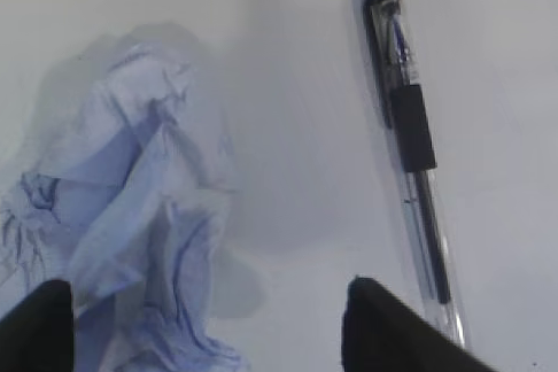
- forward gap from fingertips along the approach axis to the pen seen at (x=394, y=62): 9.8 centimetres
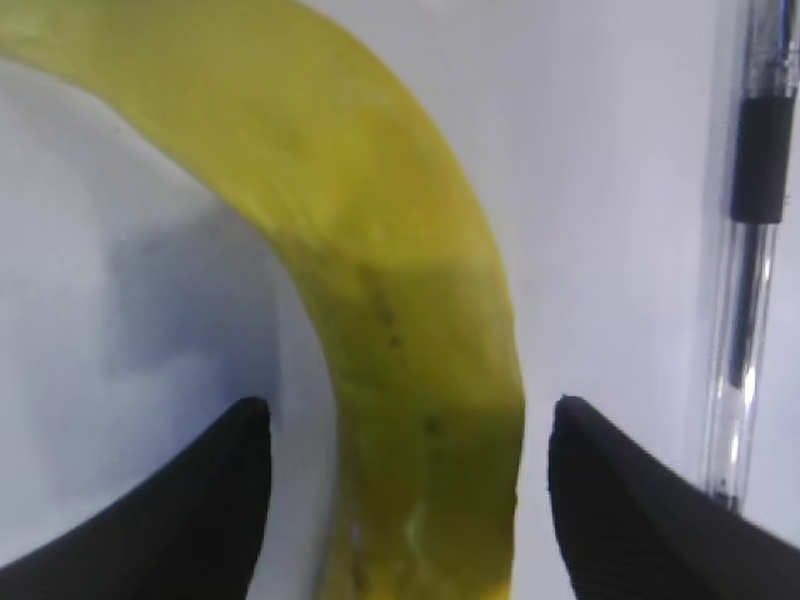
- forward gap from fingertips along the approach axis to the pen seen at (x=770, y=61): 5.7 centimetres
